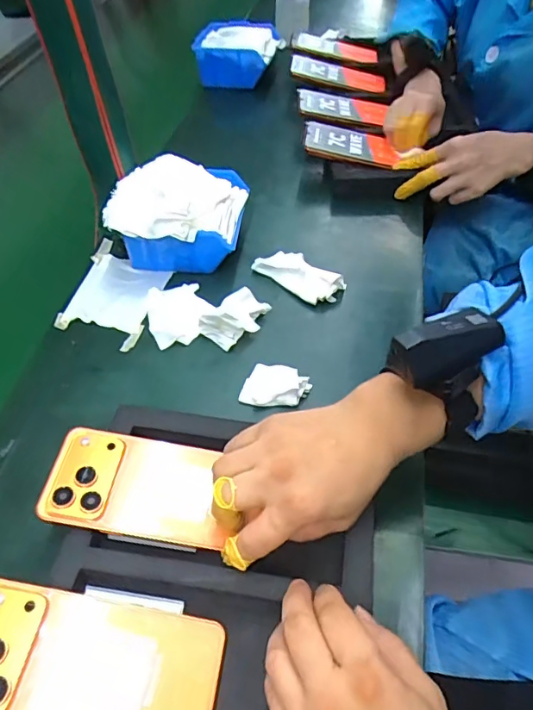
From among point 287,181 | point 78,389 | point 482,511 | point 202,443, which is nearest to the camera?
point 202,443

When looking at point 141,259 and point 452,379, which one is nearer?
point 452,379

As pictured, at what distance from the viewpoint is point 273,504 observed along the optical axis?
317 mm

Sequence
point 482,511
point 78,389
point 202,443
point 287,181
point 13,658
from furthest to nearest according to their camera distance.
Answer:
point 287,181, point 482,511, point 78,389, point 202,443, point 13,658

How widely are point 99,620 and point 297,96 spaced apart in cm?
73.0

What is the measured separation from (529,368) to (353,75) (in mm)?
687

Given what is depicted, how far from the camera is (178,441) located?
1.357ft

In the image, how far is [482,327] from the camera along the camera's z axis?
313 mm

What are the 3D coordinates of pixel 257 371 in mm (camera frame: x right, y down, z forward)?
(-9, 16, 479)

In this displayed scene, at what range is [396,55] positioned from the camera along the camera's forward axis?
783 mm

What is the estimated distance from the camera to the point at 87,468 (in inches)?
14.96

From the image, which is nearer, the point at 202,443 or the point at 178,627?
the point at 178,627

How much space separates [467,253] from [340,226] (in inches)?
12.36

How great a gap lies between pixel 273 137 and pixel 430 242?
31.5 cm

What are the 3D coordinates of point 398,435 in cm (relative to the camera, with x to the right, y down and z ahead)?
(8.9, 5.4, 33.7)

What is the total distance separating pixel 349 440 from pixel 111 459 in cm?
18.7

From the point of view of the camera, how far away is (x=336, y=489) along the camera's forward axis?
0.32 meters

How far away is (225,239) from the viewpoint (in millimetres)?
535

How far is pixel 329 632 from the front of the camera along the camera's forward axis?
277 millimetres

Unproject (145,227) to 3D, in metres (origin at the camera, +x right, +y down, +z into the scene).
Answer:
(-0.123, -0.130, 0.509)

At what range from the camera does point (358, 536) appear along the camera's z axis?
363 millimetres

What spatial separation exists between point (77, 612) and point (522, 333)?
1.107 feet

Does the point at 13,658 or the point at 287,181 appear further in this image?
the point at 287,181
